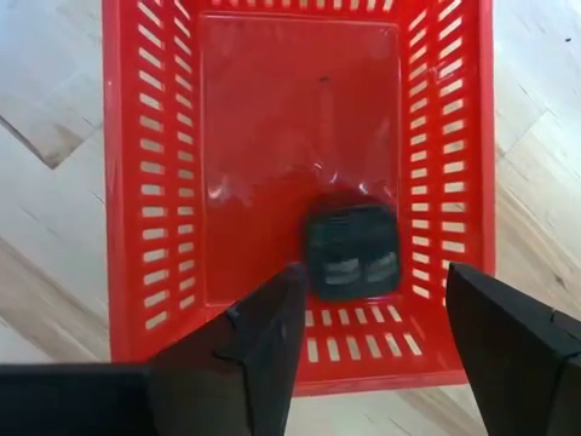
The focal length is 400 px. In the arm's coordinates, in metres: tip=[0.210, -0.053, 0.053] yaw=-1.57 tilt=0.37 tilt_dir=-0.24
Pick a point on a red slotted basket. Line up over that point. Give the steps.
Red slotted basket: at (155, 182)
Going straight down, the gripper lands at: (361, 261)
Gap right in the picture ≈ -0.074 m
Gap up in the picture ≈ 0.030 m
Picture right, in the arm's axes = (cos(yaw), sin(yaw)) = (cos(-1.57), sin(-1.57)) = (0.001, -1.000)
Picture up, in the arm's axes = (-sin(yaw), cos(yaw)) = (1.000, 0.001)
Move = gap right * picture right + gap up * picture up = -0.074 * (0.001, -1.000) + 0.030 * (1.000, 0.001) = (0.030, 0.074) m
Target = tip + move = (0.210, -0.053) + (0.030, 0.074) = (0.240, 0.021) m
Distance to move = sqrt(0.030^2 + 0.074^2) = 0.080 m
Lined up before moving (within 0.02 m)? 0.080 >= 0.02, so no
